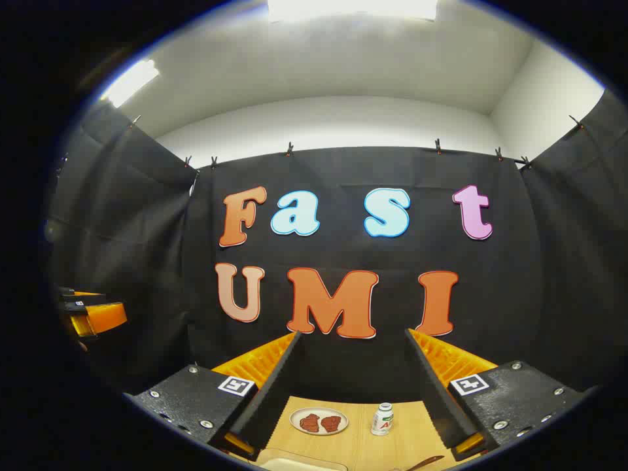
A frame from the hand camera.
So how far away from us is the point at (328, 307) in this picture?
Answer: approximately 75.4cm
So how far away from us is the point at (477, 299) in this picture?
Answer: approximately 59.5cm
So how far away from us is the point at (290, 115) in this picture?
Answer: approximately 172.1cm
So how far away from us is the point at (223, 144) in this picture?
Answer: approximately 177.0cm
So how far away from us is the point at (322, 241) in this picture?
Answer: approximately 84.0cm
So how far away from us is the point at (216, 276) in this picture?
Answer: approximately 94.4cm
